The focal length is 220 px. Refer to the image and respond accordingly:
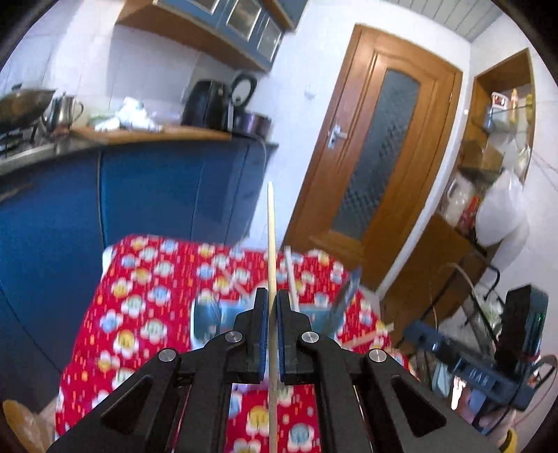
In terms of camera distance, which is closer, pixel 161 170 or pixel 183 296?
pixel 183 296

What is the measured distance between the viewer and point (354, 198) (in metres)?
1.401

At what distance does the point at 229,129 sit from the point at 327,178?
73.2cm

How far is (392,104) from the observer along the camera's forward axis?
3.474ft

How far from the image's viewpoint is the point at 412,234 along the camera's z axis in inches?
52.05

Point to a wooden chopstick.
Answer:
(270,244)

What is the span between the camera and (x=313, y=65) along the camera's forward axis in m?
1.130

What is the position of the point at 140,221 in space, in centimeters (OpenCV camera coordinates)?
(-45.2, -5.8, 62.8)

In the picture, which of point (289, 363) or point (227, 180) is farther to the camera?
point (227, 180)

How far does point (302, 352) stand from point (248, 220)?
1599mm

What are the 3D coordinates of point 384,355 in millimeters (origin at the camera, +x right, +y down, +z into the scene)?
(40, 43, 63)

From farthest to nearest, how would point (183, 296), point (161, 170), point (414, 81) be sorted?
point (414, 81) → point (161, 170) → point (183, 296)

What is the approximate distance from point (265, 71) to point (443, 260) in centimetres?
167.9

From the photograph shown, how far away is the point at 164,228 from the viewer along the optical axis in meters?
0.768

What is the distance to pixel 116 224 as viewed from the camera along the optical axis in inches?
20.70

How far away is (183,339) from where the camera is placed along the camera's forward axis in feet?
0.894

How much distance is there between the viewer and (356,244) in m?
1.516

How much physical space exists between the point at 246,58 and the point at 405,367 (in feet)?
5.173
